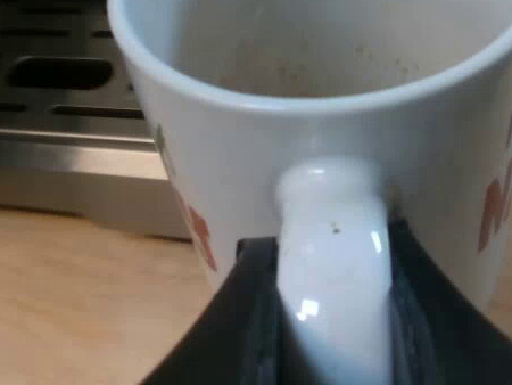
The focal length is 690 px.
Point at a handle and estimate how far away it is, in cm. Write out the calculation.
Location: (335, 268)
Endpoints: (278, 271), (390, 271)
Span in pixels = 390 − 278 = 112 px
Physical span ≈ 1.5 cm
Distance from the camera = focal length × physical span / span in pixels = 690 × 1.5 / 112 = 9.2 cm
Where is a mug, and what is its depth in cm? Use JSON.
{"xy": [327, 21], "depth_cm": 18.3}
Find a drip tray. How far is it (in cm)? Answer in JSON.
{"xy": [47, 129], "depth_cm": 31.4}
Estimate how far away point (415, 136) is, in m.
0.116
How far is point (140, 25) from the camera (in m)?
0.138
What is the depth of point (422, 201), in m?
0.130
